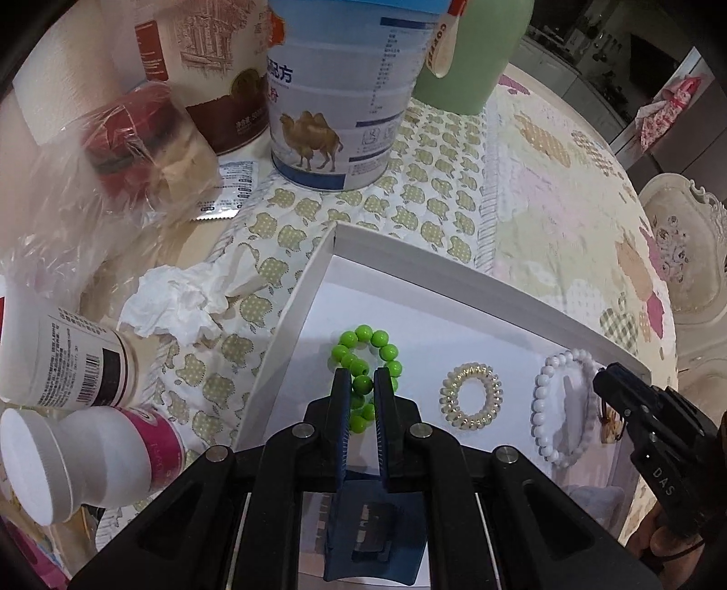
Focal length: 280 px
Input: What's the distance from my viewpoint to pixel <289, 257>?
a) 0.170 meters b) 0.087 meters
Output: a) 0.170 meters
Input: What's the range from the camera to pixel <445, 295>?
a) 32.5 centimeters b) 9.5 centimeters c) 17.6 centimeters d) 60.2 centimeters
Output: c) 17.6 centimeters
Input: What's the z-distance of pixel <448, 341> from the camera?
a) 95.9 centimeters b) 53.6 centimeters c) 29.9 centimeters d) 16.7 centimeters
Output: d) 16.7 centimeters
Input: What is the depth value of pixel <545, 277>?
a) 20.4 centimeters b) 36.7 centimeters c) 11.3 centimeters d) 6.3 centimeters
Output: a) 20.4 centimeters
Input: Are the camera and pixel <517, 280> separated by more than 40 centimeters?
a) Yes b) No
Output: b) No
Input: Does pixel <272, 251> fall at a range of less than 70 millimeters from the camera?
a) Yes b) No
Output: b) No
